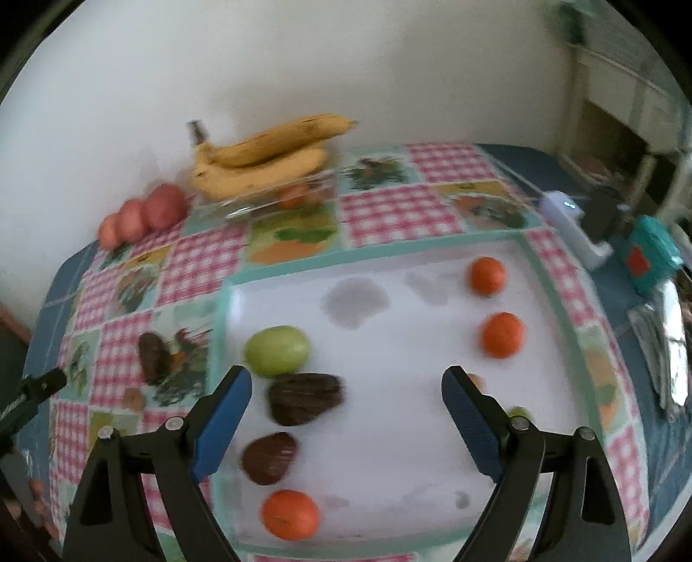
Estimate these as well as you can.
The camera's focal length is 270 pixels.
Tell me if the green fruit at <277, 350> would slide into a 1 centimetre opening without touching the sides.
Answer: nope
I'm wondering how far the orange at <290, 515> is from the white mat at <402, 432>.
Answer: approximately 9.6 centimetres
